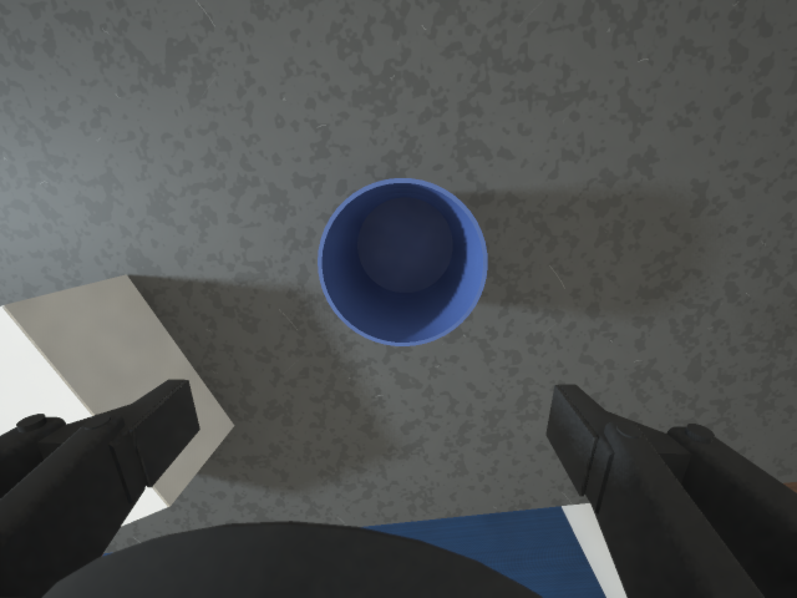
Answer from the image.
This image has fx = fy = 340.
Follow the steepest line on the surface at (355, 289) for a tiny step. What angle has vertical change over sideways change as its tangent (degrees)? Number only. 86
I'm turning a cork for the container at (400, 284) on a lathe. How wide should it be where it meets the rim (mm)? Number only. 76
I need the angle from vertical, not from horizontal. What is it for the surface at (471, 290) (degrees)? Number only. 3
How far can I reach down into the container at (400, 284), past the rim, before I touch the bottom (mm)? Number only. 79
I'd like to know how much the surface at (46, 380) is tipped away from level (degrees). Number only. 0
